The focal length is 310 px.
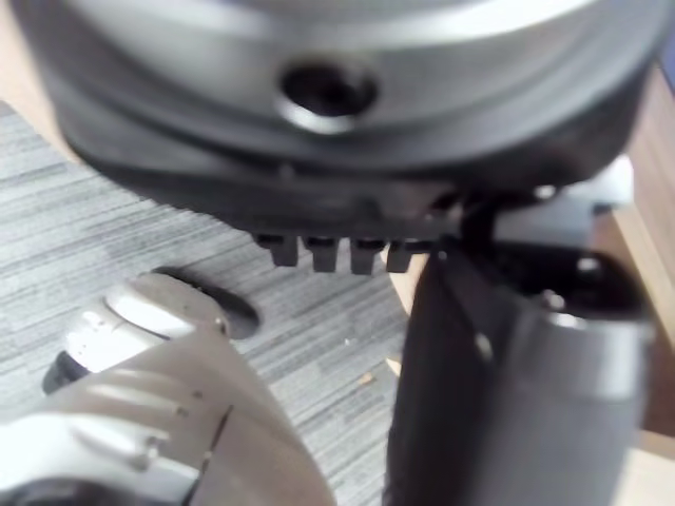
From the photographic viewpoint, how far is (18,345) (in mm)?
435

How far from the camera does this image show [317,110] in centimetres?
4.5

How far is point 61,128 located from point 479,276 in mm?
76

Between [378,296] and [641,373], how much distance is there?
0.563 metres

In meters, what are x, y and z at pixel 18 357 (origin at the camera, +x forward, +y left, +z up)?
(0.434, 0.466, -0.121)

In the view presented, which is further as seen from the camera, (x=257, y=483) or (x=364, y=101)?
(x=257, y=483)

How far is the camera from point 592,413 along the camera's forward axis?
4.2 cm

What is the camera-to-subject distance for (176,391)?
0.503ft

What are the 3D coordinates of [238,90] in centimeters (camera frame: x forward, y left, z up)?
(4.4, 1.6, 2.5)

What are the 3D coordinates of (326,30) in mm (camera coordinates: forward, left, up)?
(43, 3, 33)

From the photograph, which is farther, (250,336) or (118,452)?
(250,336)

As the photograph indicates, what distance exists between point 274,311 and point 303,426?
0.684ft

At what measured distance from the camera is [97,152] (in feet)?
0.167

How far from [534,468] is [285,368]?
21.27 inches

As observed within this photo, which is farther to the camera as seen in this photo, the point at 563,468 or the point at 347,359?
the point at 347,359

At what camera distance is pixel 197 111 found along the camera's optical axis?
0.146 feet

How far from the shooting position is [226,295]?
51.8cm

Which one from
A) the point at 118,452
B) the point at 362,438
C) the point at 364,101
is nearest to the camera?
the point at 364,101

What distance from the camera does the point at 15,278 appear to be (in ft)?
1.442

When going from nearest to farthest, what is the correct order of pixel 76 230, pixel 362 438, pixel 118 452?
pixel 118 452 → pixel 76 230 → pixel 362 438

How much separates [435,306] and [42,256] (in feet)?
1.985

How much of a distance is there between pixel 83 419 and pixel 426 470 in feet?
0.468

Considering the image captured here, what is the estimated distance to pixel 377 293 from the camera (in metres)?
0.605
